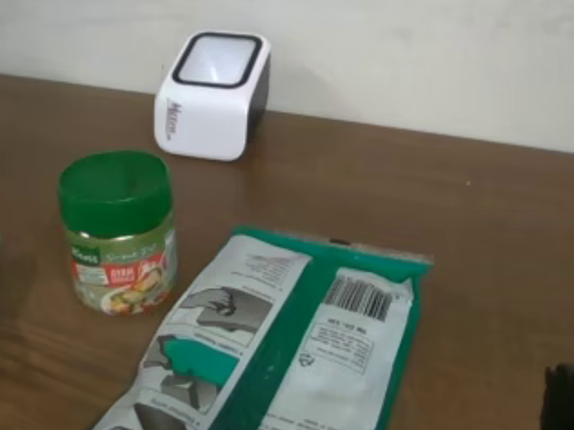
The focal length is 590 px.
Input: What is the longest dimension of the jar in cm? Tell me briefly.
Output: End to end, the jar spans about 9.7 cm.
